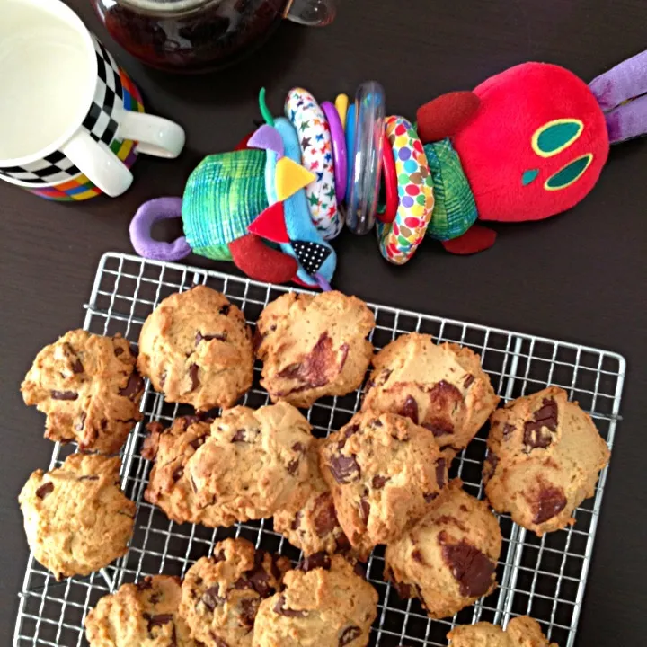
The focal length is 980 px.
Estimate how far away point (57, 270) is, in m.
0.65
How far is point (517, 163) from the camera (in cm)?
57.7
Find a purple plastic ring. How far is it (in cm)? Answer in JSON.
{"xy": [337, 149], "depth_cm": 58.3}
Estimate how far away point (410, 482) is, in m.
0.54
